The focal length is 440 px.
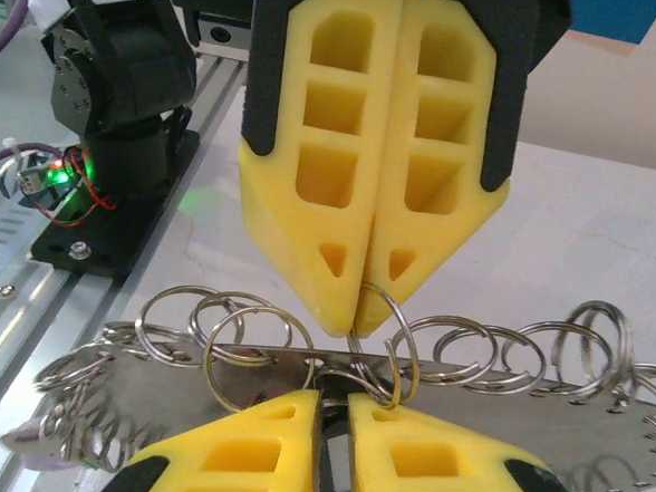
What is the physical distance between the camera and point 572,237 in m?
0.447

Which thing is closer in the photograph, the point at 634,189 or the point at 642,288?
the point at 642,288

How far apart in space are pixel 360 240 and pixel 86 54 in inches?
10.60

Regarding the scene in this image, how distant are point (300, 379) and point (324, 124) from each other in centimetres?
5.8

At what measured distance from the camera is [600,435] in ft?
0.383

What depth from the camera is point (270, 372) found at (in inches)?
4.02

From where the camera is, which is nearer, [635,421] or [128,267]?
[635,421]

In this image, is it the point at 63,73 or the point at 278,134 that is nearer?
the point at 278,134

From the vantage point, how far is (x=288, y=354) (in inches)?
3.89

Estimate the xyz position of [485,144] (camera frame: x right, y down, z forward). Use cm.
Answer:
(2.9, -1.9, 8.1)

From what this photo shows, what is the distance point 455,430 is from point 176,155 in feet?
1.291

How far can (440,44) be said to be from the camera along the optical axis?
0.267ft

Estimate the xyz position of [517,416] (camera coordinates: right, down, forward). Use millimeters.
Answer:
(49, 44, 112)

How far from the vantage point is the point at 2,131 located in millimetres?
410

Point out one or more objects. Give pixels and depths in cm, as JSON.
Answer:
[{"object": "flat metal strip", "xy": [610, 423], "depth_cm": 11.4}]

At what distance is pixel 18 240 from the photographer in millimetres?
320

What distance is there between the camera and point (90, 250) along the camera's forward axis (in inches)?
12.31

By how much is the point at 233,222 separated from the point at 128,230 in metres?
0.083
